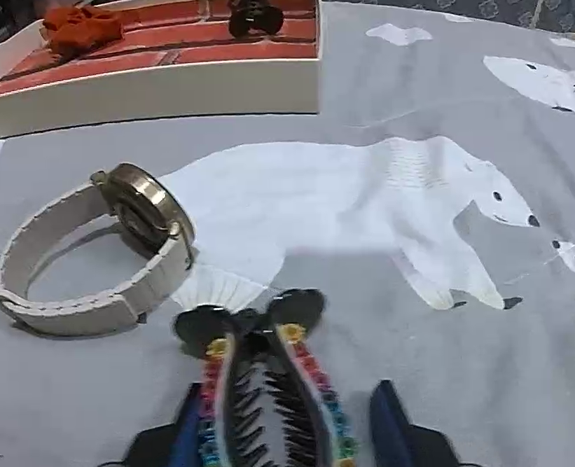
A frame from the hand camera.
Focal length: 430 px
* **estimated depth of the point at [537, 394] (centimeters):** 11.8
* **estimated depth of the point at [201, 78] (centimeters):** 23.7
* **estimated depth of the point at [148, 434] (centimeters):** 8.6
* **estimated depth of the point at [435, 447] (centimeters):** 8.3
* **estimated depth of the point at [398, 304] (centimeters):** 14.8
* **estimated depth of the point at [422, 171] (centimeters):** 19.9
